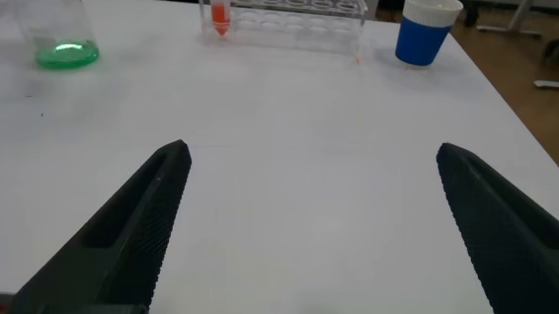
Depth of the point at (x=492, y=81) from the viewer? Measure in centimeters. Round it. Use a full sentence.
The point at (x=492, y=81) appears at a camera distance of 198 centimeters.
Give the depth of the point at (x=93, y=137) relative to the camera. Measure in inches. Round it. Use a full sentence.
Measured from the camera, the point at (x=93, y=137) is 13 inches away.
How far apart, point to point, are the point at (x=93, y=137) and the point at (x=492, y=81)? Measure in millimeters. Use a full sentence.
The actual distance between the point at (x=93, y=137) and the point at (x=492, y=81) is close to 2302 millimeters.
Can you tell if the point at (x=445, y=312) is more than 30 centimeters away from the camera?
no
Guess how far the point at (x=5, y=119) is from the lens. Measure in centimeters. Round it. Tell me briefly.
The point at (x=5, y=119) is at a depth of 34 centimeters.
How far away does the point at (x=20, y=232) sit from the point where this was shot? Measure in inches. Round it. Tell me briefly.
The point at (x=20, y=232) sits 10 inches from the camera.
